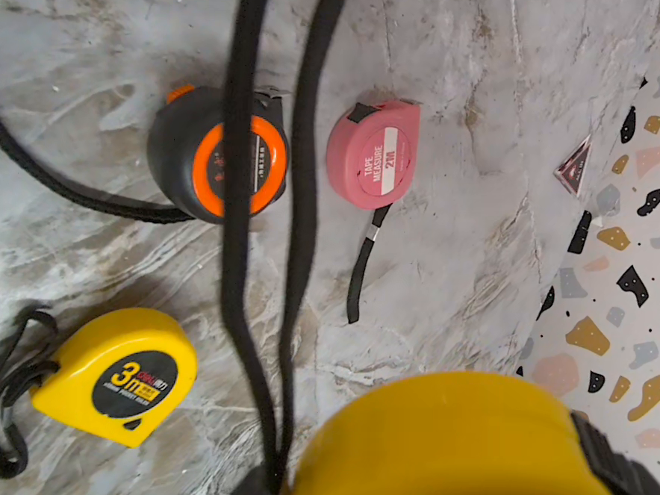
the surface at (x=12, y=337) camera range (m) ... 0.252
Euclidean distance the surface at (x=578, y=294) to the surface at (x=12, y=337) (m) ... 0.566
viewer distance to the surface at (x=410, y=402) (m) ... 0.078
dist the surface at (x=335, y=319) to the surface at (x=455, y=296) (m) ... 0.131
distance from the surface at (x=169, y=234) to the surface at (x=494, y=158) (m) ... 0.253
